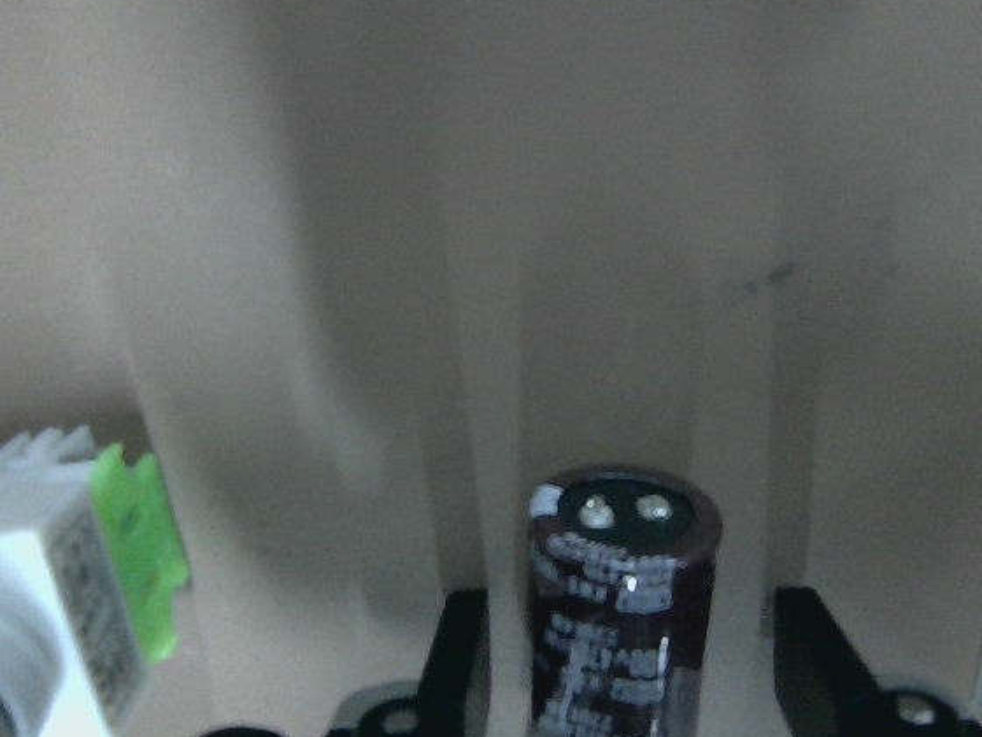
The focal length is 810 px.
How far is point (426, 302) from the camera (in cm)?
13.3
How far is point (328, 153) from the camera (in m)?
0.124
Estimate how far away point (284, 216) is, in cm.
12.7
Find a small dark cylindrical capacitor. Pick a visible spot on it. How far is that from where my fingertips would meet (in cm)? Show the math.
Where the fingertips would meet: at (628, 633), depth ≈ 16.0 cm
Small dark cylindrical capacitor: at (625, 539), depth ≈ 12.4 cm
Ahead = object depth - fingertip depth = 12.4 - 16.0 = -3.6 cm
Right of the fingertips ≈ -0.3 cm
Down from the fingertips ≈ -2.8 cm
Distance = √(ahead² + right² + down²) = √((-3.6)² + (-0.3)² + (-2.8)²) = 4.6 cm
